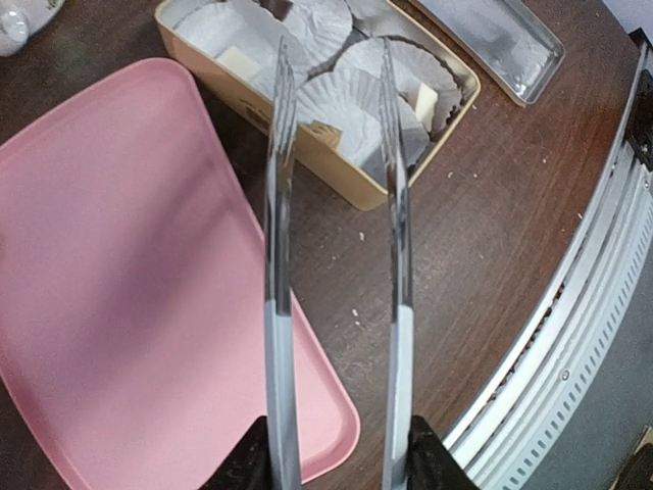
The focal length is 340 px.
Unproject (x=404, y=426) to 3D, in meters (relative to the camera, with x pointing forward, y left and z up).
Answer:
(0.077, -0.017, -0.042)

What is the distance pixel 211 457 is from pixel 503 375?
9.18 inches

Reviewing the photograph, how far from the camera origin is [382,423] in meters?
0.225

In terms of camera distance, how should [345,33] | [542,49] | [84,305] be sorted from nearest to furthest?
[84,305] < [345,33] < [542,49]

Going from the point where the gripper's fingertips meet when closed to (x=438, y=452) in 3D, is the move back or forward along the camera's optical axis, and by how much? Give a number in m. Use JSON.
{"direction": "back", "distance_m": 0.023}

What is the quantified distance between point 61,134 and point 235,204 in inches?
5.65

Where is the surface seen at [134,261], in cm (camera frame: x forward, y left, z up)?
(19.1, 12.6, -0.4)

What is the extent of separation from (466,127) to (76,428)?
1.226 ft

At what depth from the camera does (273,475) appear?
0.226 feet

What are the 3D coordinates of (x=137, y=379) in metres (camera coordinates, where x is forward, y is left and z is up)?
(0.188, 0.128, -0.081)

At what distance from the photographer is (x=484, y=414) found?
9.64 inches

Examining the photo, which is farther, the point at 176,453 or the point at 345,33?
the point at 345,33

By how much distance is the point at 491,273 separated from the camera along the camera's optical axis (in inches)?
9.80

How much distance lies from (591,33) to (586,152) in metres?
0.217

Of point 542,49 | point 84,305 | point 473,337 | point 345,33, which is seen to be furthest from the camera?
point 542,49

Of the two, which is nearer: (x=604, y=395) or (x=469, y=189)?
(x=469, y=189)

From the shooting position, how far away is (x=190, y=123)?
0.201 metres

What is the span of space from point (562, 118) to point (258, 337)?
1.137ft

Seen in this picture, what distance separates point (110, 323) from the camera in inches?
7.31

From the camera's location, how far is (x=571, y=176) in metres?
0.278

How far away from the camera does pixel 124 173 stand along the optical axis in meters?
0.191

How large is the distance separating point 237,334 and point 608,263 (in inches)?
14.26

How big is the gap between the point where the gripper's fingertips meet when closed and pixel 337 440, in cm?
14.3

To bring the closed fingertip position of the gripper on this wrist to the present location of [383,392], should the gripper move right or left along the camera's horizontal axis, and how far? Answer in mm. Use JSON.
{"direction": "right", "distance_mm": 32}

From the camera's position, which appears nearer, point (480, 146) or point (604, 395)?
point (480, 146)

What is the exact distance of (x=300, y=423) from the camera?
0.210 meters

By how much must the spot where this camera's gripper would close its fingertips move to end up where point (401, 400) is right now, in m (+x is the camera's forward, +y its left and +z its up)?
(-0.014, -0.015, 0.017)
